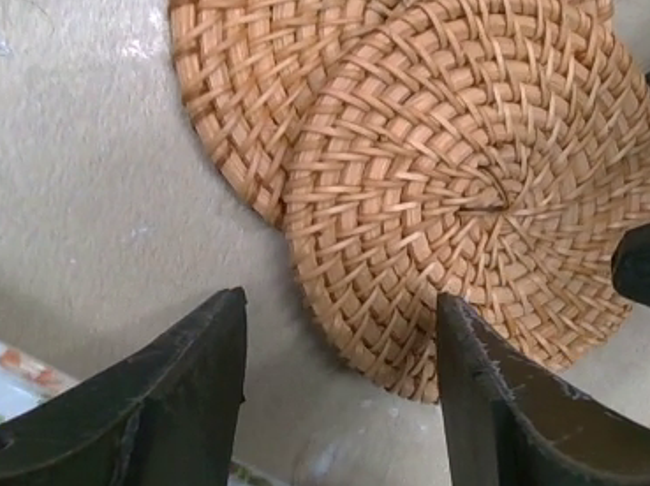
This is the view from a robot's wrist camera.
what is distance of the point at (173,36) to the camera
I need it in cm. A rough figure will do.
14 centimeters.
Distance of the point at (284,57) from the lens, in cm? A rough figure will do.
14 centimeters.
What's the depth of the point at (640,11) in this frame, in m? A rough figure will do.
0.17 meters.
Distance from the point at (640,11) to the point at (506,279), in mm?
81 millimeters.
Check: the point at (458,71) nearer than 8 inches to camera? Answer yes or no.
Yes.
